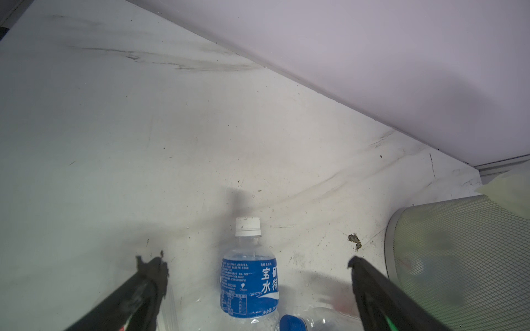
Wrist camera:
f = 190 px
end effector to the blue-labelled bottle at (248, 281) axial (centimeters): 5.3
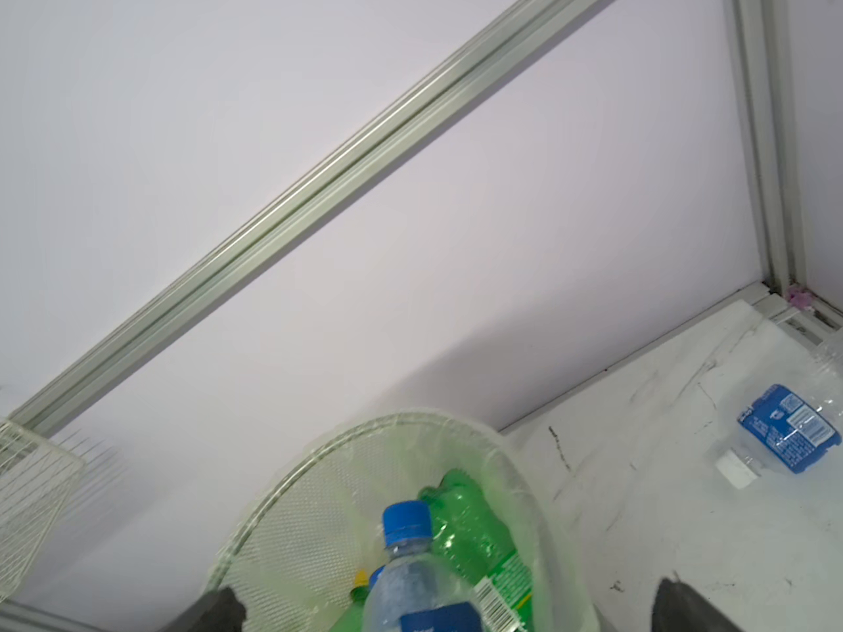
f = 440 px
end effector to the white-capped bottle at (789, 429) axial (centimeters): 26.9
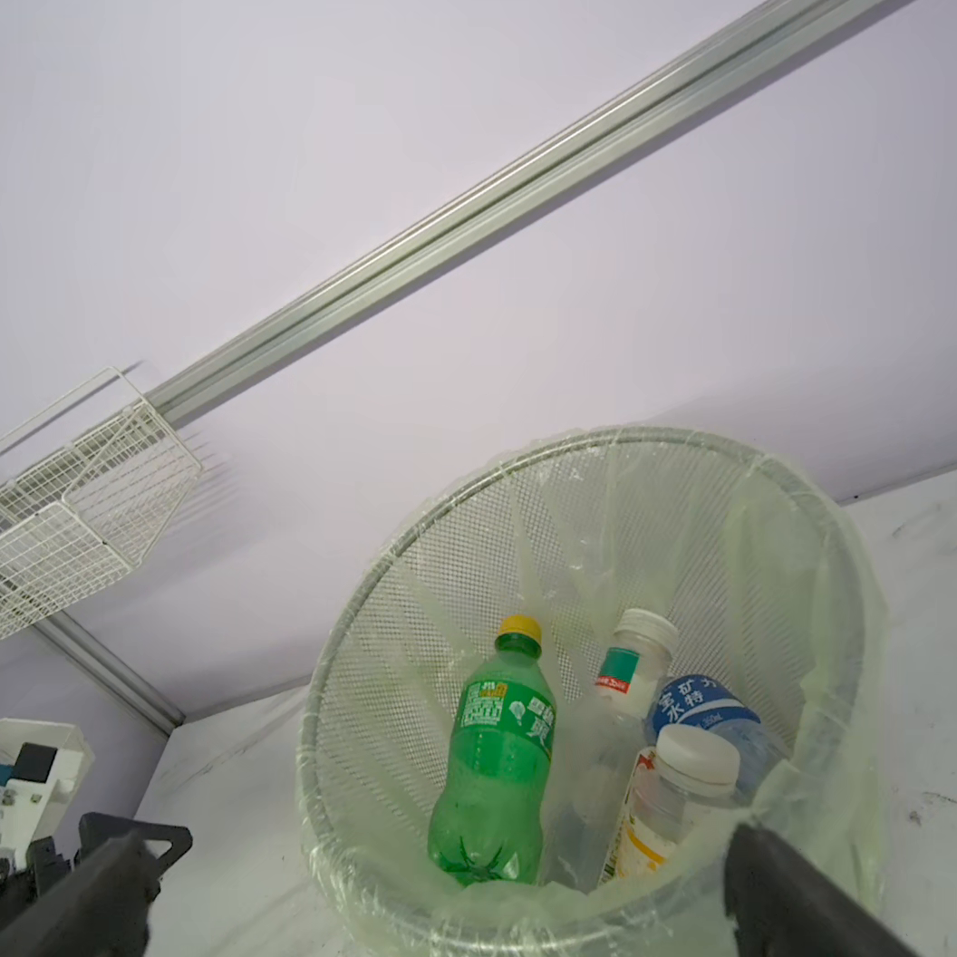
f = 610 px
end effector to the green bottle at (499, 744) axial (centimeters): 20.0
